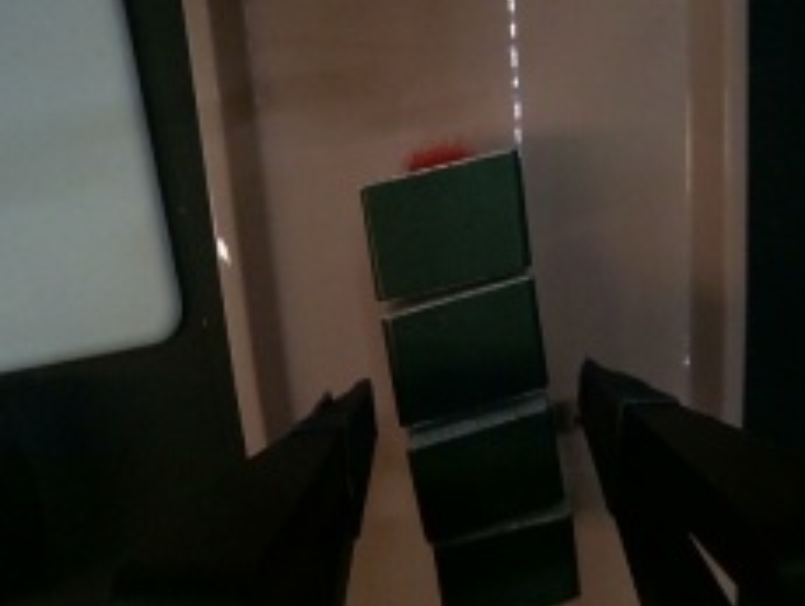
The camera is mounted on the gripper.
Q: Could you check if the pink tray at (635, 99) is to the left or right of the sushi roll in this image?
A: Right.
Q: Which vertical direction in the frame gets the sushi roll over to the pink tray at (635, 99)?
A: Up.
